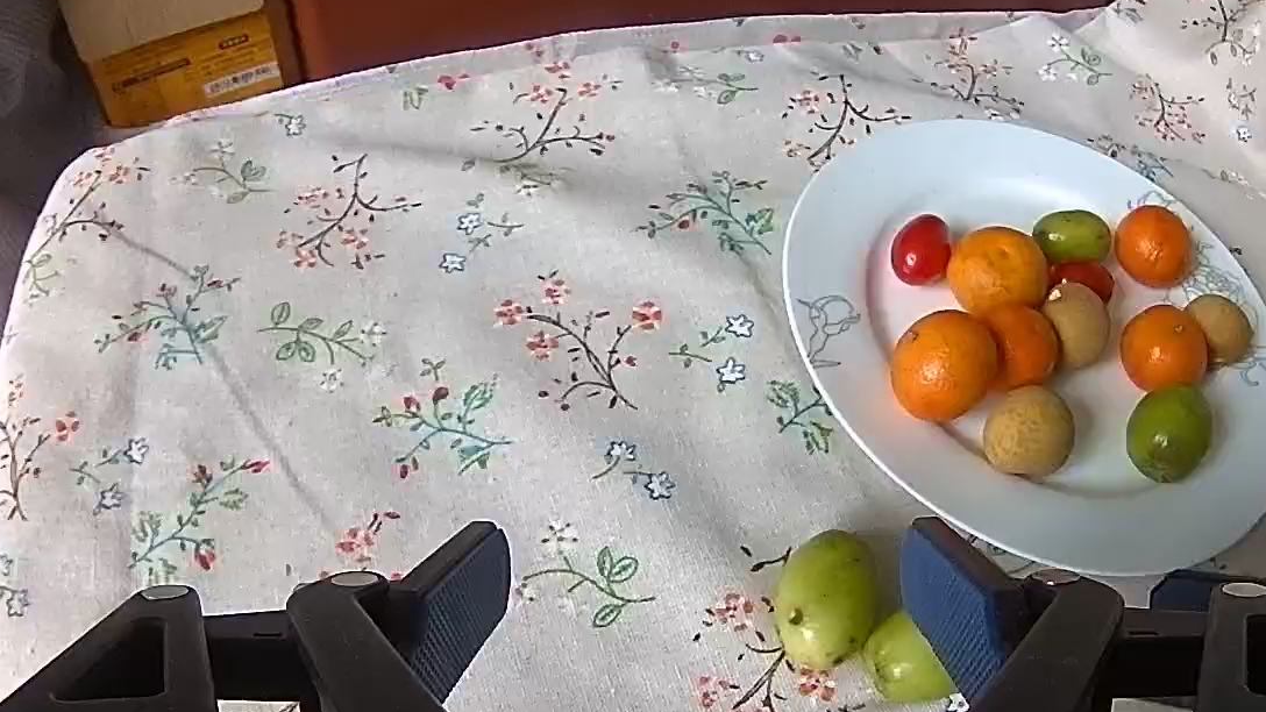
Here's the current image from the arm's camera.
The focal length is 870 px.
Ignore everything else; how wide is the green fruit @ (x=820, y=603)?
A gripper closing on the green fruit @ (x=820, y=603) needs an opening of about 0.026 metres.
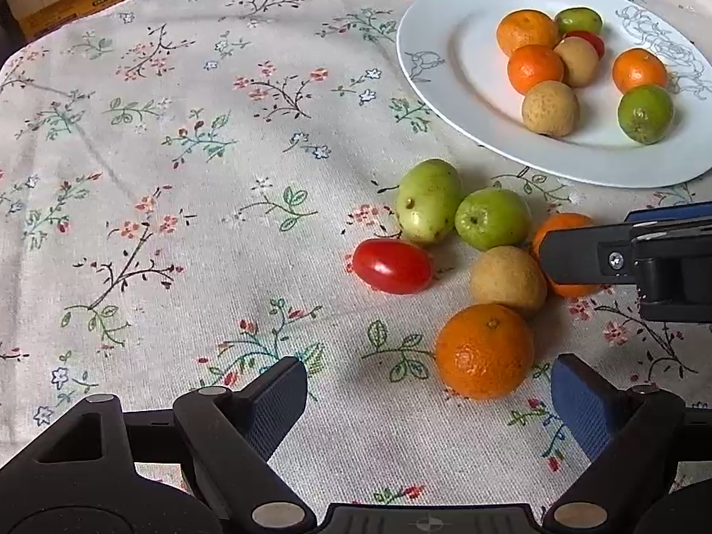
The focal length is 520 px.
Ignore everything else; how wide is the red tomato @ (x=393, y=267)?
A gripper closing on the red tomato @ (x=393, y=267) needs an opening of about 0.021 metres.
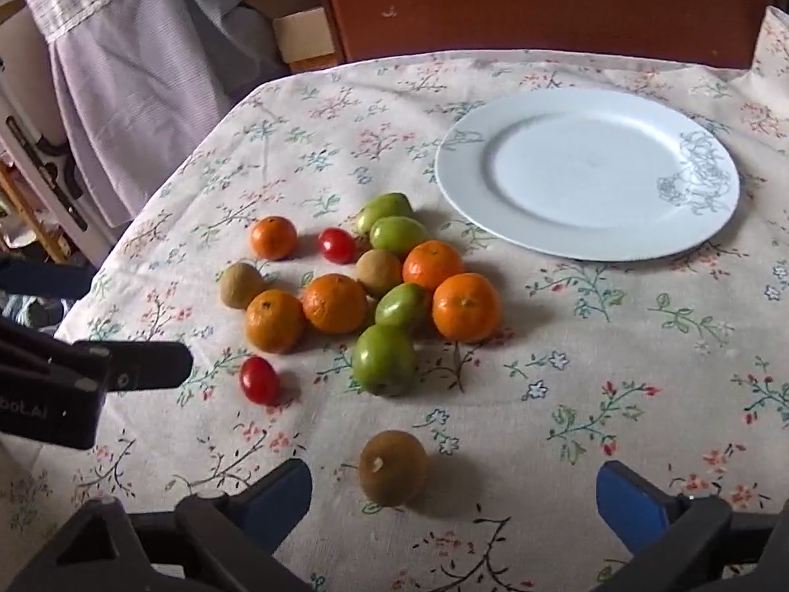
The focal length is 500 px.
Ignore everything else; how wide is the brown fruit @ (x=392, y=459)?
A gripper closing on the brown fruit @ (x=392, y=459) needs an opening of about 0.027 metres.
